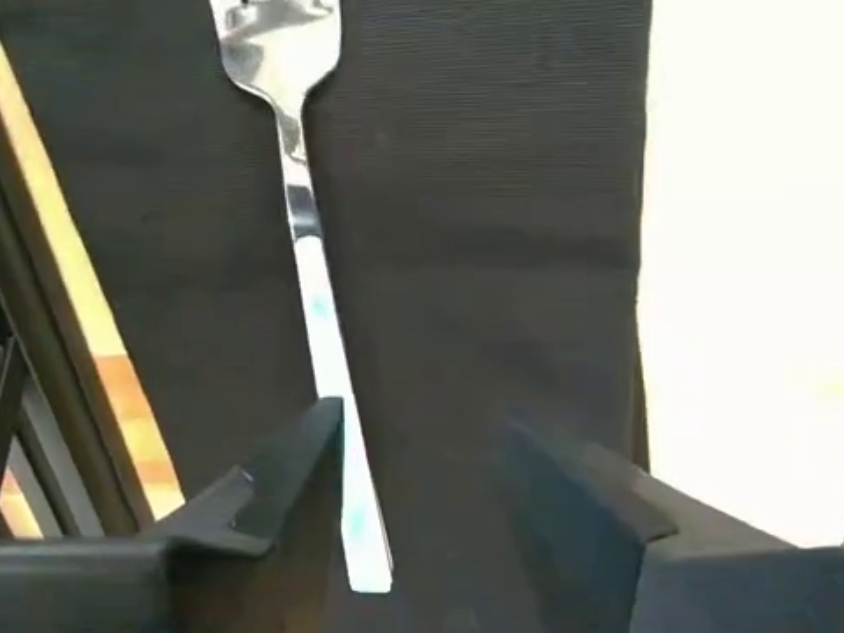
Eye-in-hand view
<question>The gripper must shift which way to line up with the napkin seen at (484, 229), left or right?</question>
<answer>right</answer>
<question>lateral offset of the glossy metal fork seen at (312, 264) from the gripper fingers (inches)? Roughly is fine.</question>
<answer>1 left</answer>
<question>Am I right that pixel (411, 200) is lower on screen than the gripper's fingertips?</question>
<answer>No.</answer>
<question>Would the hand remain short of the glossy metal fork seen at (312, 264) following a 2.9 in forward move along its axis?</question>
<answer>No.</answer>
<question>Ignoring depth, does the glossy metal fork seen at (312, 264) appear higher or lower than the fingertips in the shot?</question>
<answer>Higher.</answer>
